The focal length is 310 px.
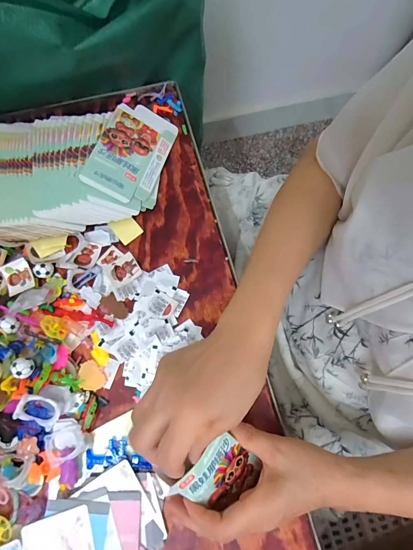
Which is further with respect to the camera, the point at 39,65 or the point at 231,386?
the point at 39,65

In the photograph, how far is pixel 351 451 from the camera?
1.314 feet

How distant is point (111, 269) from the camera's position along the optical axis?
0.39 metres

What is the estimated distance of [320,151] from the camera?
307mm

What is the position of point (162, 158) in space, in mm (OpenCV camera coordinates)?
(-60, -159, 421)

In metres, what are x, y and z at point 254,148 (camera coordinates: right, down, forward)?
(0.176, -0.471, 1.143)

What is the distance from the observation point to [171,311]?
373mm

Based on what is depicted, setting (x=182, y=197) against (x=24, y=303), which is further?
(x=182, y=197)

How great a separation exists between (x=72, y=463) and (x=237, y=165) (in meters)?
1.06

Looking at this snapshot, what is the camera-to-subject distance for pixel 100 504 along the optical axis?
31.2 cm

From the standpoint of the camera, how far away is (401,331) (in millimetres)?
231

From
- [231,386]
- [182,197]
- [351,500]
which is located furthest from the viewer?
[182,197]

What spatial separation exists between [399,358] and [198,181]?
0.31 m

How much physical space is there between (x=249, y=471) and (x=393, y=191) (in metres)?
0.28

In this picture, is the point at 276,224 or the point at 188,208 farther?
the point at 188,208

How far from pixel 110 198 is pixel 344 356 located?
12.77 inches

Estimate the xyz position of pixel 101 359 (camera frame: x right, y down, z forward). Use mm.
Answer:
(-122, 98, 356)

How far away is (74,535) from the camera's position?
0.30 metres

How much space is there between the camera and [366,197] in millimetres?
244

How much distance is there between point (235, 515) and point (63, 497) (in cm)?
18.1

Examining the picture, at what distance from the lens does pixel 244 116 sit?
1108 millimetres

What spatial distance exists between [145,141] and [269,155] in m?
0.85

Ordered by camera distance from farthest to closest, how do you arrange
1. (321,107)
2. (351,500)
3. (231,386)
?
(321,107) → (351,500) → (231,386)
